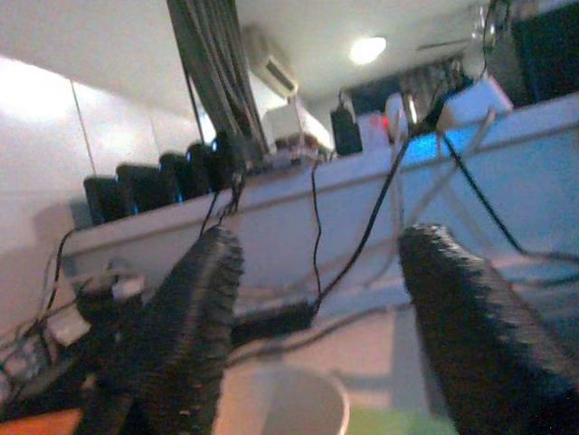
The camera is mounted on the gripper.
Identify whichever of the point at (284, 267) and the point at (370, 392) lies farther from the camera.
The point at (284, 267).

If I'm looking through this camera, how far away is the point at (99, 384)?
5.9 centimetres.

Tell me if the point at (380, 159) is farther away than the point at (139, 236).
No.

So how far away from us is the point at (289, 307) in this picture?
56.7 centimetres.

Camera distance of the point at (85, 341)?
55.2 centimetres.

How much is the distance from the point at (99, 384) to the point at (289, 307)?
52.1 centimetres.

